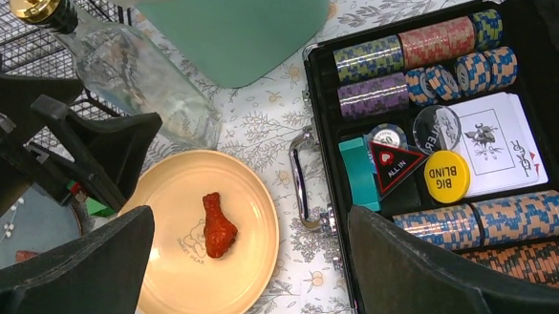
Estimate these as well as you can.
- Which way must the camera pan, left or right, for the poker chip case at (530, 12) to arrive at the middle of the frame?
= right
- Is a right pan the correct fix for the poker chip case at (530, 12) being off-centre?
= yes
